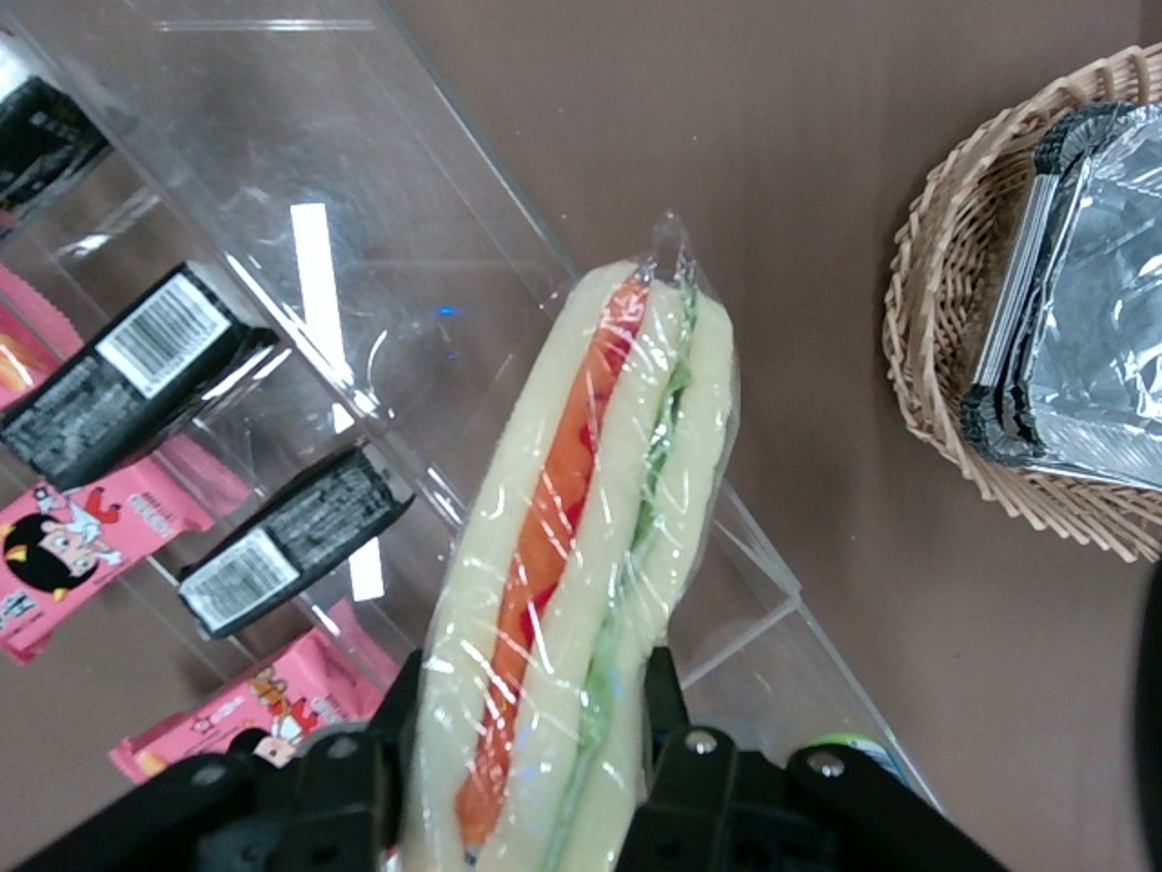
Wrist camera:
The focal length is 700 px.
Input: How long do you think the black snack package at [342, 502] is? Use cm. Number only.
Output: 7.4
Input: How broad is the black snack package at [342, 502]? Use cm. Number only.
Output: 2.8
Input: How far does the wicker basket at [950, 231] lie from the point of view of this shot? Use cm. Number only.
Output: 30.1
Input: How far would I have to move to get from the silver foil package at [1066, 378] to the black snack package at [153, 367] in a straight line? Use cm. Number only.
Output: 38.7
